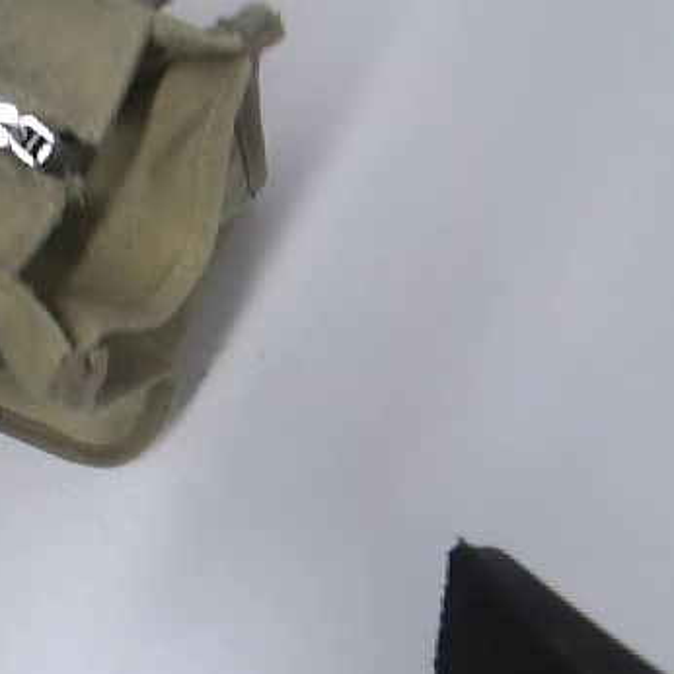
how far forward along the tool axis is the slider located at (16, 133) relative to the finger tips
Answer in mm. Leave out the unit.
143

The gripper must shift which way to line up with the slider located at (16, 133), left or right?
left

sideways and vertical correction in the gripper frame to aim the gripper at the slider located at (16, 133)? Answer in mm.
left by 41, then up by 43

